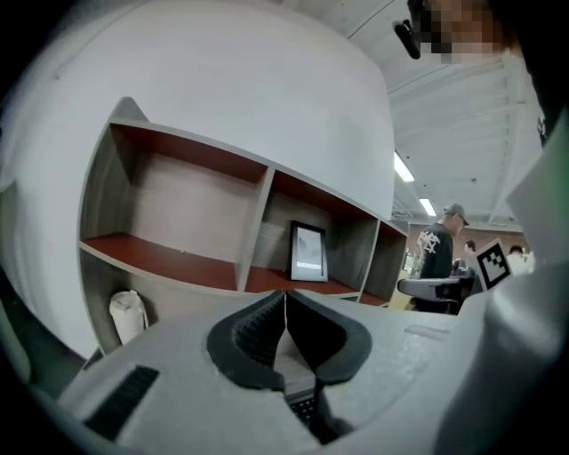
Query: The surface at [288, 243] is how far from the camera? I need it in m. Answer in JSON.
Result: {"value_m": 0.364}
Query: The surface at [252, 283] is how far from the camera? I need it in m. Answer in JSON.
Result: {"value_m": 0.235}
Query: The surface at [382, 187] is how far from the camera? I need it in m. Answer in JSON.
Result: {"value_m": 0.535}
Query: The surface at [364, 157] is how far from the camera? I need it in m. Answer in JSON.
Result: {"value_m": 0.470}
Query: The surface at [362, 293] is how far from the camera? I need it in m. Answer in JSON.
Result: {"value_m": 0.470}
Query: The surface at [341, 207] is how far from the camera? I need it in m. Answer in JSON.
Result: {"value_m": 0.322}
